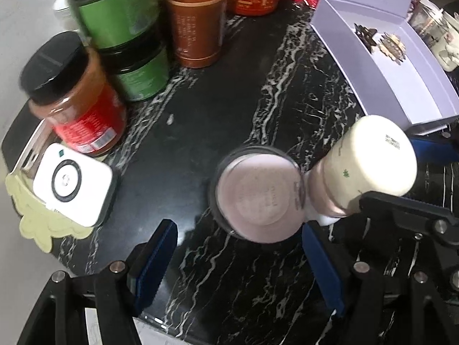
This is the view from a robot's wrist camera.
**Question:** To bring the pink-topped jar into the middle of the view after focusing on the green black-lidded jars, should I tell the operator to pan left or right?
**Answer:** right

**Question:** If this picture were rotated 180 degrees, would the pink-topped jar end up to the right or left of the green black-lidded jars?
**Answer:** left

